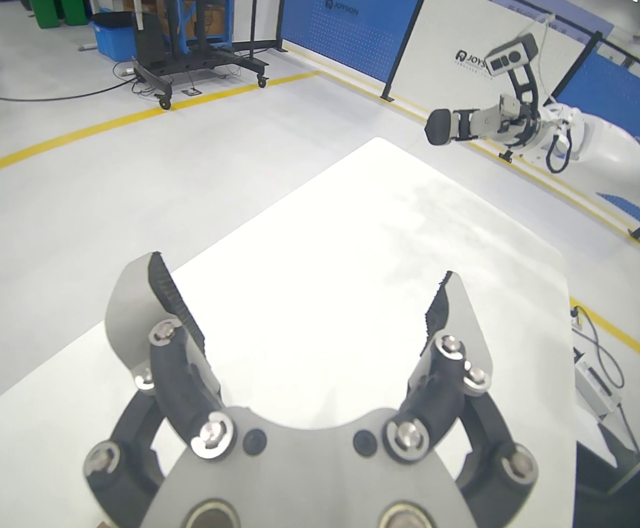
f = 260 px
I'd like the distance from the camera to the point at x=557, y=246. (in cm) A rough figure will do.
about 185 cm
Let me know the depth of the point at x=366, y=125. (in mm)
about 2304 mm
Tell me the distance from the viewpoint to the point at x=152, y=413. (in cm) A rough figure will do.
about 8 cm
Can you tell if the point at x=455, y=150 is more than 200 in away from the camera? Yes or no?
no
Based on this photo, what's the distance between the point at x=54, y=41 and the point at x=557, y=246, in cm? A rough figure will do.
about 470 cm
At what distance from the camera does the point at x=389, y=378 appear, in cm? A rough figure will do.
about 33 cm
